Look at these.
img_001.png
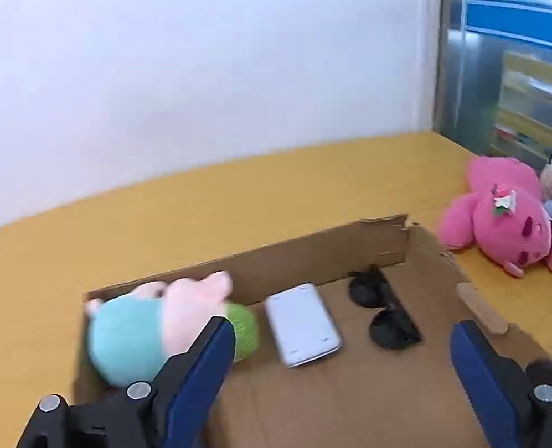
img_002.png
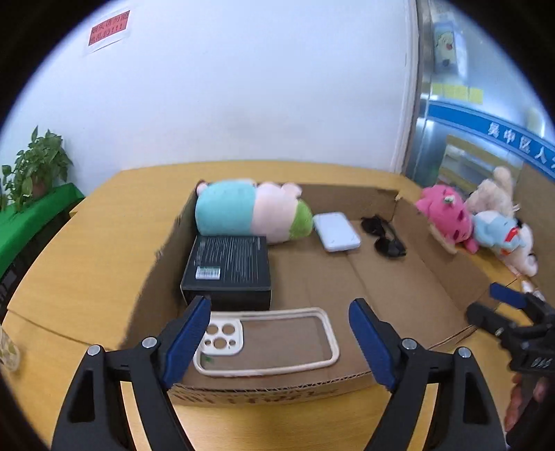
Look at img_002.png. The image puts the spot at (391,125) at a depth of 0.800 m.
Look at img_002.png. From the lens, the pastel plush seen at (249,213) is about 0.302 m away.
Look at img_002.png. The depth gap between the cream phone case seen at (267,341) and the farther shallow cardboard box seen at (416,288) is 0.077 m.
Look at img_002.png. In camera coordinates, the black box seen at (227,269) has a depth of 0.240 m.
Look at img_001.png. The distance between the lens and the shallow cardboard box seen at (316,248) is 0.433 m.
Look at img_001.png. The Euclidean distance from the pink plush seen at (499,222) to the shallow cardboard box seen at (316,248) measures 0.261 m.
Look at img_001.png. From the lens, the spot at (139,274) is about 0.523 m away.
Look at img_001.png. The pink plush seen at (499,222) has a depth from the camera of 0.402 m.
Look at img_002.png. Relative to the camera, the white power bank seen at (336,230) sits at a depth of 0.367 m.
